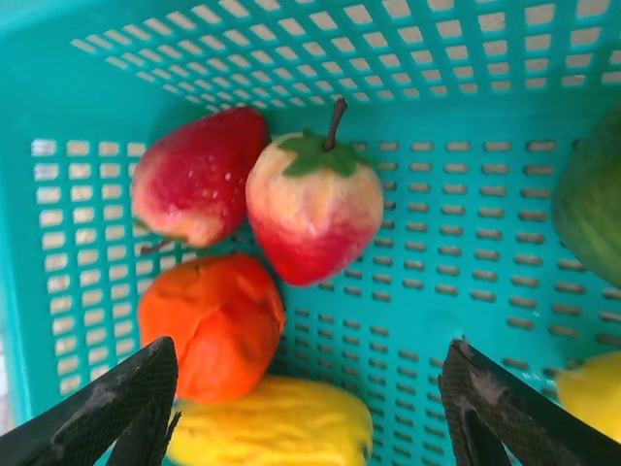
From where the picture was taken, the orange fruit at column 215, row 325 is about 16.9 centimeters away.
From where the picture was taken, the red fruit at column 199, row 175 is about 16.8 centimeters away.
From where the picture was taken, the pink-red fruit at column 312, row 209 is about 14.0 centimeters away.
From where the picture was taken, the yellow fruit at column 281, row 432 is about 17.6 centimeters away.
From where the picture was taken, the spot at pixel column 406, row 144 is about 17.1 centimeters away.
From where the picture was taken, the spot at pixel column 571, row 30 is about 9.9 centimeters away.
